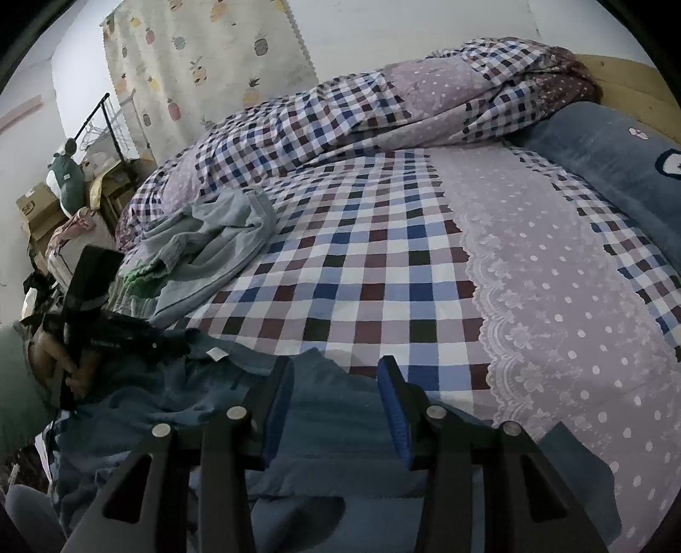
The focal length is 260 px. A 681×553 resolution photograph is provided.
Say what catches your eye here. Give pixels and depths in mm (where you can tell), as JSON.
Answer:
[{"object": "blue pillow", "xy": [617, 169]}, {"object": "wooden headboard", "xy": [630, 81]}, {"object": "rack", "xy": [108, 117]}, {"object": "checked bed sheet", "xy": [361, 276], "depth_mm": 283}, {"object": "rolled duvet", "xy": [383, 106], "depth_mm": 508}]

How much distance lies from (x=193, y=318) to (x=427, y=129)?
25.16 inches

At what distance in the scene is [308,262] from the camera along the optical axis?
1.052 feet

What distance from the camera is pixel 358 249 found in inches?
12.48

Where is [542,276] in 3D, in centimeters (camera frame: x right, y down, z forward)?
(22.1, -1.9, 21.6)

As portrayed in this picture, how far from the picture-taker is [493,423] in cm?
14.0

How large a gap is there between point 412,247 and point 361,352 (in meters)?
0.144

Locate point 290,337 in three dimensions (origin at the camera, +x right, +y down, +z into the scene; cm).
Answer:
(-4.4, 4.2, 24.7)

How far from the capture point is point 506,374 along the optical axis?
0.539ft

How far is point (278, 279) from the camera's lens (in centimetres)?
31.2

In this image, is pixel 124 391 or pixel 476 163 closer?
pixel 124 391

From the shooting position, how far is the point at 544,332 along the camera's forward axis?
17.5 cm

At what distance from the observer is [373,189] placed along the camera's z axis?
0.446 meters

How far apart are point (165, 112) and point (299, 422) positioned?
1612 millimetres

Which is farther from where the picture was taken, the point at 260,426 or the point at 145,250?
the point at 145,250

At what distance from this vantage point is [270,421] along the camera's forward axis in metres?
0.074

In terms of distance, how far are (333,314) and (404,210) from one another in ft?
0.662

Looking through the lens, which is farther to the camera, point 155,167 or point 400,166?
point 155,167
